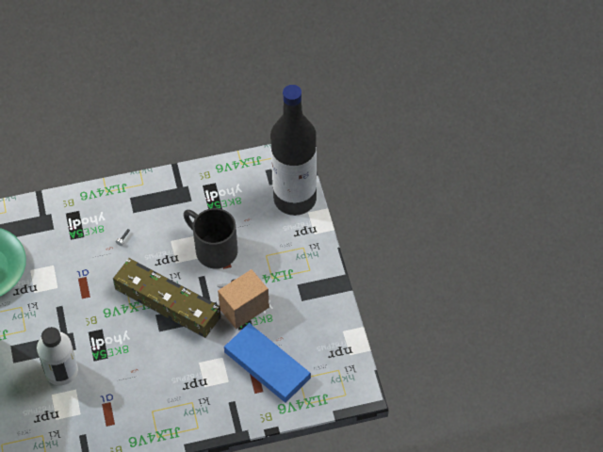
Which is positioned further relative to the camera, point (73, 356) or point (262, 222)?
point (262, 222)

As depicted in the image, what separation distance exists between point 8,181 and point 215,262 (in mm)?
1323

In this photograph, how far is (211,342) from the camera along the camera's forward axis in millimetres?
2571

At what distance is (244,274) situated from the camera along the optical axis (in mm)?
2567

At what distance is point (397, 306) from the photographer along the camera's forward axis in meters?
3.60

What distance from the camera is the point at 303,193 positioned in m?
2.65

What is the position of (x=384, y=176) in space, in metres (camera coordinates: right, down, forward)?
(0.205, -0.121, 3.806)

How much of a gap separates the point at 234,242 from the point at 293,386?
27.8 centimetres

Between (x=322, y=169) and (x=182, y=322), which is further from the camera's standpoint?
(x=322, y=169)

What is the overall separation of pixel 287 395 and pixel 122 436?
0.27 metres

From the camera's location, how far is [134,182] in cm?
274.9

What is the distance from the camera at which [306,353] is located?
8.391 feet

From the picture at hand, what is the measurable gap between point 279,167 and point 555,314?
120.9 centimetres

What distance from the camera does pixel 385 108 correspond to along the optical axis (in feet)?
12.86

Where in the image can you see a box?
[167, 298]

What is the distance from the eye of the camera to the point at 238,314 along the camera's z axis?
8.375 ft

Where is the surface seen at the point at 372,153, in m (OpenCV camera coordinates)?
(0.176, -0.181, 3.845)

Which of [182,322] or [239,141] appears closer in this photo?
[182,322]
